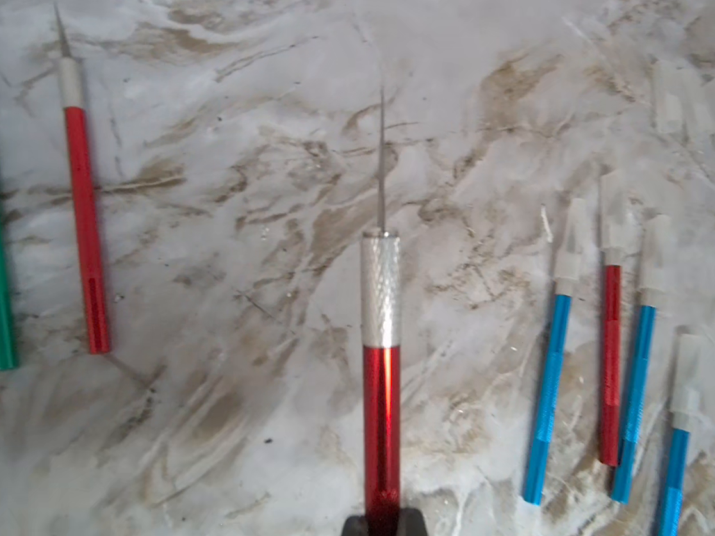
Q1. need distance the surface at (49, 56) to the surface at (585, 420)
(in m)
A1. 0.289 m

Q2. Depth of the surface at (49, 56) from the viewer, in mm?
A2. 190 mm

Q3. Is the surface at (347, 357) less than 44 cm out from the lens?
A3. yes

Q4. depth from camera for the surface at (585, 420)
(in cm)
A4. 21.1 cm

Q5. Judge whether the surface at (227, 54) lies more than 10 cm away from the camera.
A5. yes

